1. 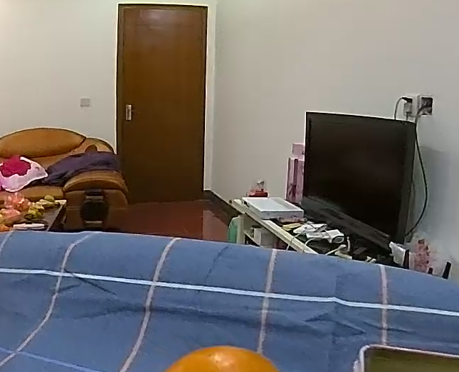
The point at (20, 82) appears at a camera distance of 12.7 ft.
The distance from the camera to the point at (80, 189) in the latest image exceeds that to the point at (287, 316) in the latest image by 9.3 ft.
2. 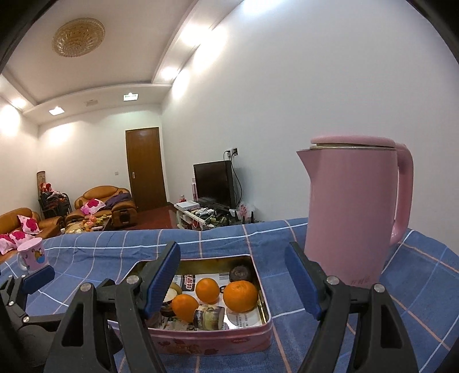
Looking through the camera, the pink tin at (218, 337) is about 0.4 ft away.
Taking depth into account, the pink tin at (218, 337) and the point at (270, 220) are 4.4 ft apart.
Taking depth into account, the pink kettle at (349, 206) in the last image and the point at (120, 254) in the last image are 1.3 ft apart.
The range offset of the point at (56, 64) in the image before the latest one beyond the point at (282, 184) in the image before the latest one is 3.7 ft.
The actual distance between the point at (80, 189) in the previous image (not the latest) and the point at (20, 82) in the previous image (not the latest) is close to 5.3 ft.
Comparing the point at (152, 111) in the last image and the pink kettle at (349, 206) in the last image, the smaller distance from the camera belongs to the pink kettle at (349, 206) in the last image.
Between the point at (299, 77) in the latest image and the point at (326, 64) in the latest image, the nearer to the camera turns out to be the point at (326, 64) in the latest image.
